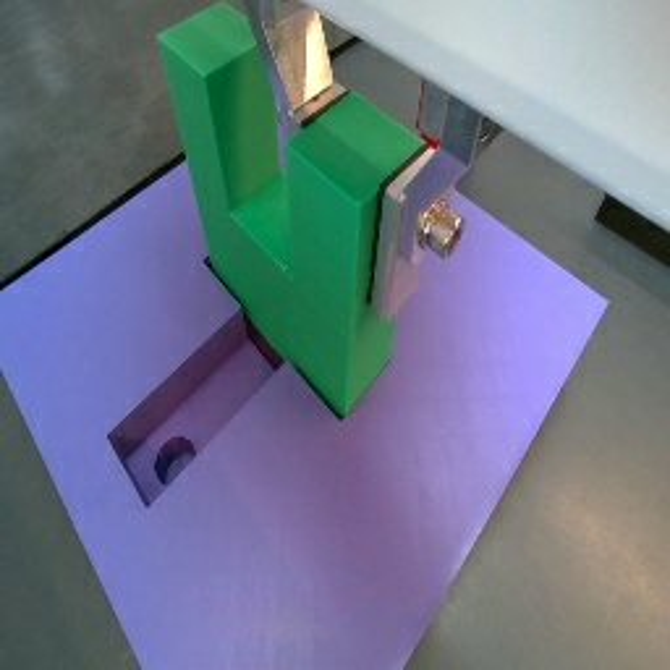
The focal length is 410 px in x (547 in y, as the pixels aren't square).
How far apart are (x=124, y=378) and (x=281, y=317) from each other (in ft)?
0.25

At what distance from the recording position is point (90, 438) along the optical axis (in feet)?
0.58

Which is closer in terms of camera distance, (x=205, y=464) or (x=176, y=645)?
(x=176, y=645)

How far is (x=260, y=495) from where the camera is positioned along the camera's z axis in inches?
6.43

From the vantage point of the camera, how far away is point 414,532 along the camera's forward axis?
156mm

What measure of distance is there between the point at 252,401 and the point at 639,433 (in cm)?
21.7

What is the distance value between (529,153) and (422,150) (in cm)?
28.0

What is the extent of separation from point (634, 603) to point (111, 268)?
290mm

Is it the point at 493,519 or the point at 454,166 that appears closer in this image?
the point at 454,166

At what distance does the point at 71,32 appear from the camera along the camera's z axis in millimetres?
296

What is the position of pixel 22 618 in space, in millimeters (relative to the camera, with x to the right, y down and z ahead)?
(-144, 100, 192)

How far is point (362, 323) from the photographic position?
0.478ft

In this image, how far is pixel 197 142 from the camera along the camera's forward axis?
0.16m

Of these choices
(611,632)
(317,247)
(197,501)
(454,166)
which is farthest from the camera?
(611,632)

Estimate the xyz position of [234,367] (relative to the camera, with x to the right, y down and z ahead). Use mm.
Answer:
(-49, 12, 216)

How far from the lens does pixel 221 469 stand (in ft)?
0.55

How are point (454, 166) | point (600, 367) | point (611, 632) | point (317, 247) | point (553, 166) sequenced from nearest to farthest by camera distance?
point (454, 166) < point (317, 247) < point (611, 632) < point (600, 367) < point (553, 166)

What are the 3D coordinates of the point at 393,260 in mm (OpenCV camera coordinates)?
(20, -17, 121)

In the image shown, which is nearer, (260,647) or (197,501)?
(260,647)

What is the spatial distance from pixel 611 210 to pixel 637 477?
155 mm

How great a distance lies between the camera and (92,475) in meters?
0.17

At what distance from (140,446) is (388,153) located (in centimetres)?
15.4

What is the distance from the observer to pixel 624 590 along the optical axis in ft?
0.64
